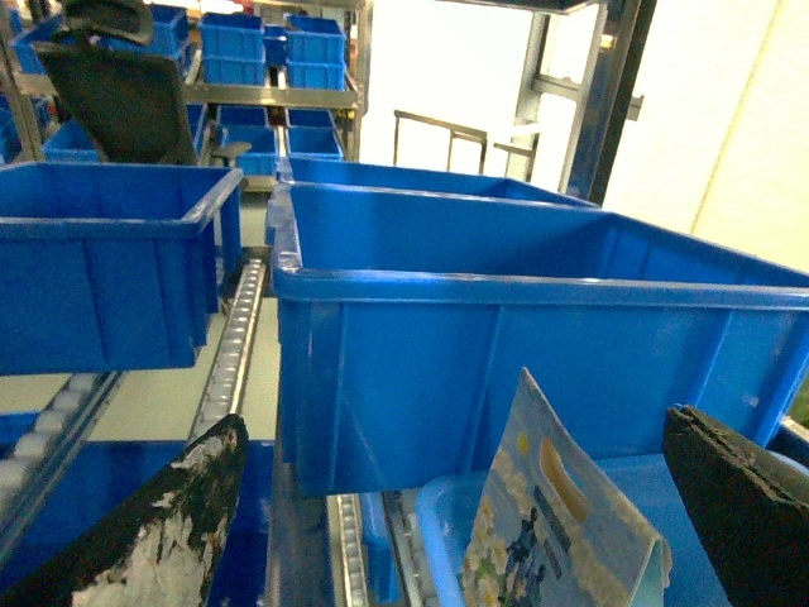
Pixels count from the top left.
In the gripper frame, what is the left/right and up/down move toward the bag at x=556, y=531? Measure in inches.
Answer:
right: 2.2 inches / down: 5.4 inches
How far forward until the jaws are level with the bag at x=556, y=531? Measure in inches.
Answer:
3.0 inches
